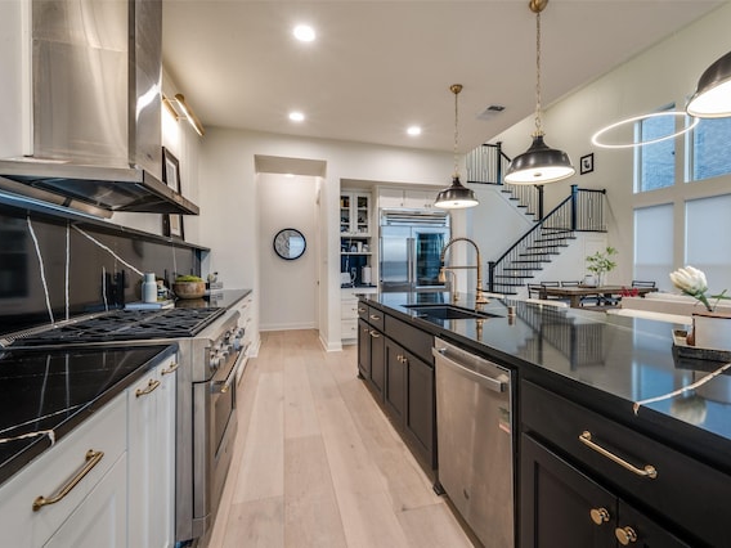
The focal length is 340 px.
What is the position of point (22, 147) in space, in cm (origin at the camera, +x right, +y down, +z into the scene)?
(-126, -47, 131)

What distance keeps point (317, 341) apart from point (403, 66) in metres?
3.99

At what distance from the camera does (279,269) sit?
6448mm

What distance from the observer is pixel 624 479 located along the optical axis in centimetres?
73

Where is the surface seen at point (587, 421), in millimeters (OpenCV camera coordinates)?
(565, 374, 828)

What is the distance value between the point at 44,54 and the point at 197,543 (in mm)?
2091

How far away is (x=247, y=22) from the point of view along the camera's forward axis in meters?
2.65

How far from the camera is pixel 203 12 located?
255 centimetres

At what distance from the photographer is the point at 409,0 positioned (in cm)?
238

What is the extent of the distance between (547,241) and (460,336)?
7337 millimetres

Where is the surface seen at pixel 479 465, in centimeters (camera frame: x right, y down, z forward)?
(46, 77, 134)

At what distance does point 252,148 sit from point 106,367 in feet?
13.4

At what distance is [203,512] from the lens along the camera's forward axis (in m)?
1.44

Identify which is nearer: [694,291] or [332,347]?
[694,291]

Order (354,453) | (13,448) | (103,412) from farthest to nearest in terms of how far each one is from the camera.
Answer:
(354,453), (103,412), (13,448)

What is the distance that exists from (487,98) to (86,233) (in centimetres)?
381

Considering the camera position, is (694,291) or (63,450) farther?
(694,291)

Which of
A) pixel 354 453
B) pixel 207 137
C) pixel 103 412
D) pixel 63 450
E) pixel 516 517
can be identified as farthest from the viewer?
pixel 207 137

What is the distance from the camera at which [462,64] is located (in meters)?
3.10

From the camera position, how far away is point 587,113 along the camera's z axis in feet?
26.6

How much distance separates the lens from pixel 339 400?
3.05 metres

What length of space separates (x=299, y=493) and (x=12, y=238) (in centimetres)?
173

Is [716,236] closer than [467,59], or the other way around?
[467,59]
